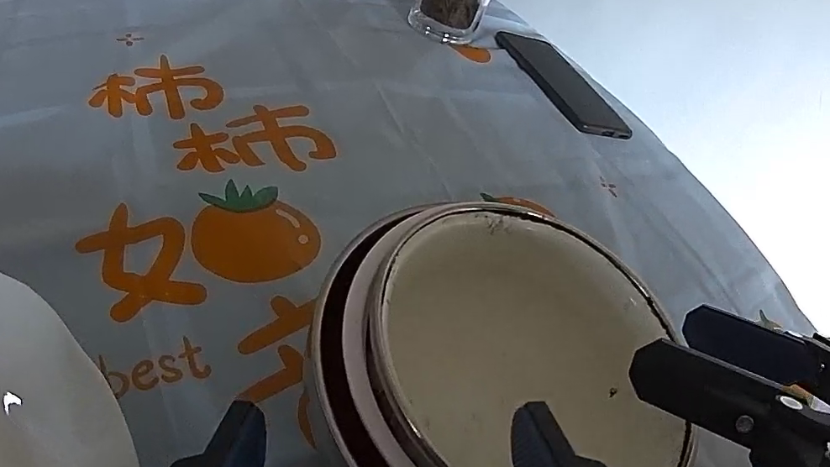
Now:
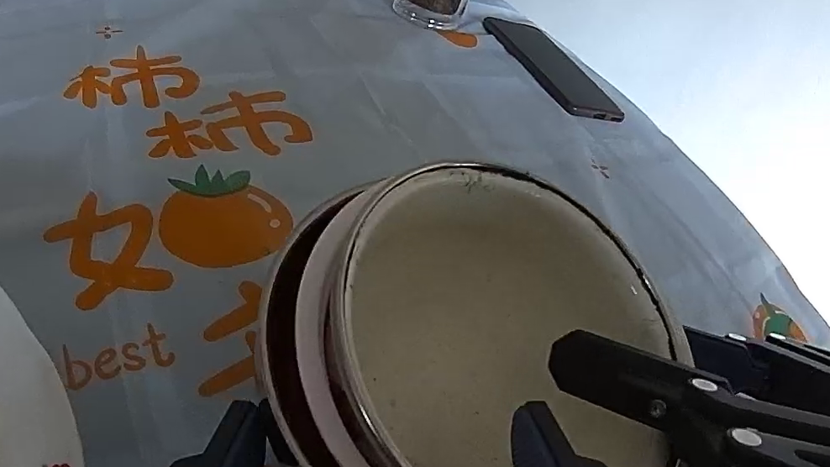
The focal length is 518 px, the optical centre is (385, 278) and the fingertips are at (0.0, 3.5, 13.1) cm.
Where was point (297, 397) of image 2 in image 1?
[350, 414]
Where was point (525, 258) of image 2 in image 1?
[547, 285]
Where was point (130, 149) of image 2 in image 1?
[158, 162]
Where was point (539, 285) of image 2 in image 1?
[559, 311]
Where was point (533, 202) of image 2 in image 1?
[550, 243]
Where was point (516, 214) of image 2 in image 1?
[535, 255]
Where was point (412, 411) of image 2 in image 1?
[446, 431]
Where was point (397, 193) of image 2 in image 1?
[425, 232]
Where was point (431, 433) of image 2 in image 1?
[463, 448]
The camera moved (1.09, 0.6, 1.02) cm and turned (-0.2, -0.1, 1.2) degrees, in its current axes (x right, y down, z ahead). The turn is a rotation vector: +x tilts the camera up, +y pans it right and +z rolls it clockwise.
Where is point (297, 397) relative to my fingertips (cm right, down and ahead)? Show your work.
Match in image 1: (350, 414)
Lens distortion: small
Without the rotation = (350, 414) rotated by (0.2, 0.1, -1.2) degrees = (354, 413)
Parallax in x = 354 − 297 = 57 px
Pixels from centre = 354 − 385 = -31 px
Depth = (focal length × move right − pixels from centre × move ahead) ÷ parallax = (518 × 1.09 − (-31) × 1.02) ÷ 57 = (564.62 − (-31.62)) ÷ 57 = 596.24 ÷ 57 = 10.5 cm
Right of the camera = (x − centre x) × depth ÷ focal length = (297 − 385) × 10.5 ÷ 518 = -1.8 cm
Down from the camera = (y − centre y) × depth ÷ focal length = (397 − 278) × 10.5 ÷ 518 = 2.4 cm
Offset = (right, down, depth) − fingertips = (-1.8, 2.4, 10.5) − (0.0, 3.5, 13.1) = (-1.8, -1.1, -2.6) cm
Between the fingers? maybe
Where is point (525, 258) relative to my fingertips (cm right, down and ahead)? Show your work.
Match in image 1: (547, 285)
Lens distortion: too large to triangulate
Estimated depth ≈ 16.1 cm
Right of the camera ≈ 4.5 cm
Down from the camera ≈ -0.6 cm
Offset = (right, down, depth) − fingertips = (4.5, -0.6, 16.1) − (0.0, 3.5, 13.1) = (4.5, -4.1, 3.0) cm
Between the fingers? no
